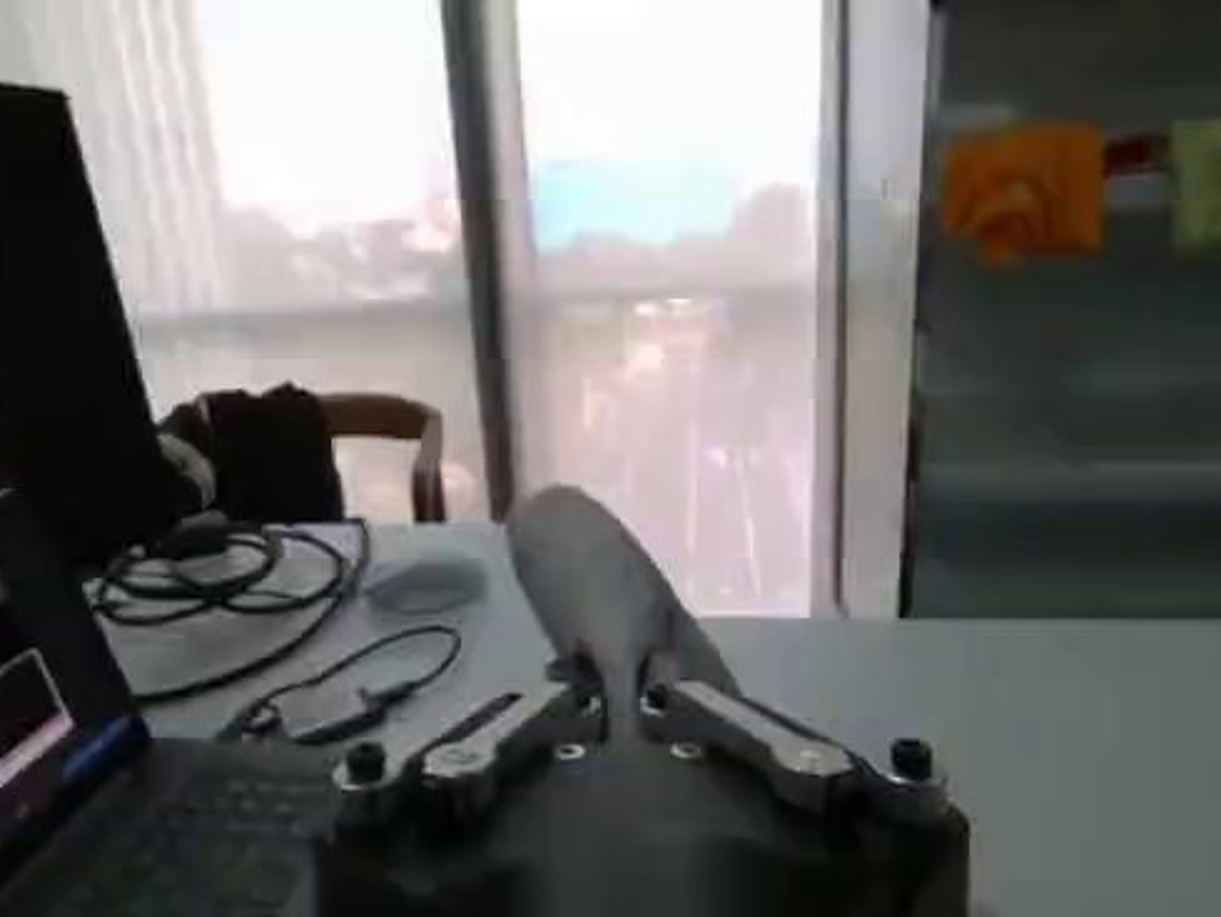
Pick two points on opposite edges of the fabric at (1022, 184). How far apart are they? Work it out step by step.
Physical size ~ 15.6 cm
Edge pixels: (1022, 128), (1022, 260)
Size in pixels = 260 - 128 = 132 px
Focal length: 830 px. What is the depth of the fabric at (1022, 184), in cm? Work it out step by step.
Distance from the camera = focal length * physical size / size in pixels = 830 * 15.6 / 132 = 98.1 cm
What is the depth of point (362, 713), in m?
0.527
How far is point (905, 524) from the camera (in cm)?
101.2
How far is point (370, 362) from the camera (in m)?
1.888
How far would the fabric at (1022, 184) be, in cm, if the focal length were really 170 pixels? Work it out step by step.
Distance from the camera = focal length * physical size / size in pixels = 170 * 15.6 / 132 = 20.1 cm
